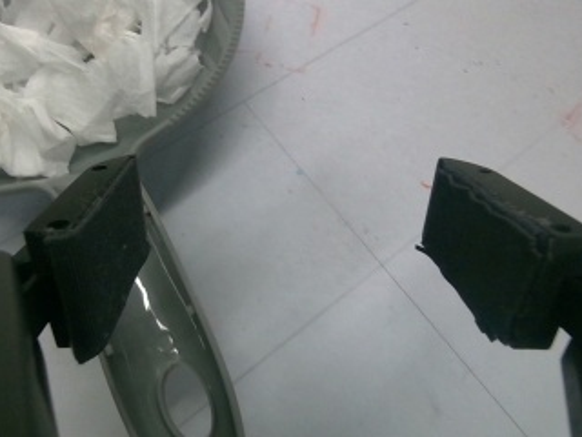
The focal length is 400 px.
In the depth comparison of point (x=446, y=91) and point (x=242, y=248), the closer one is point (x=242, y=248).
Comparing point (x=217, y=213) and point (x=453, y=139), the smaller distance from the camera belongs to point (x=217, y=213).
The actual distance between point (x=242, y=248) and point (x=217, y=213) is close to 2 cm.
